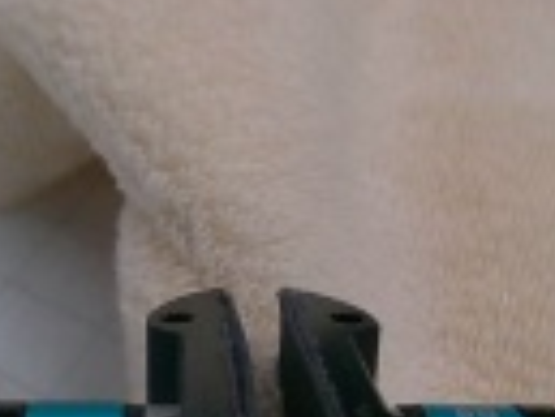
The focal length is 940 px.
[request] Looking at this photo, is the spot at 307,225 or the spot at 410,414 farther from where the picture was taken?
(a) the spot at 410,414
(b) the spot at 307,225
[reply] b
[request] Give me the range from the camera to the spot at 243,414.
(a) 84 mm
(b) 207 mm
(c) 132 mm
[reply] a
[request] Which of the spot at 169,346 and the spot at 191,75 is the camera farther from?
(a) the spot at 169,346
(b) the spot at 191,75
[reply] b
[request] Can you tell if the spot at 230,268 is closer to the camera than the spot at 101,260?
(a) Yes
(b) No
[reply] a
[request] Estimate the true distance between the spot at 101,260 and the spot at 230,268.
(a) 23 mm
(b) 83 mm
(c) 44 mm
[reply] b
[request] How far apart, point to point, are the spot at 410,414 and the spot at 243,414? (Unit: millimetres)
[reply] 16 mm
